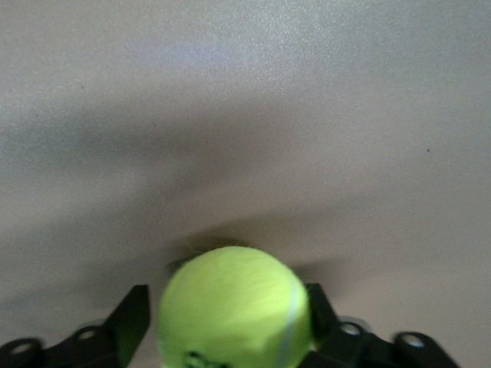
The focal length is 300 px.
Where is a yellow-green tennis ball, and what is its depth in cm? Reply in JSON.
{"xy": [234, 310], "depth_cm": 11.2}
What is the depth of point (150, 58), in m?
0.124
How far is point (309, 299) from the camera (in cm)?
13.8
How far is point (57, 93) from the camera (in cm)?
12.6
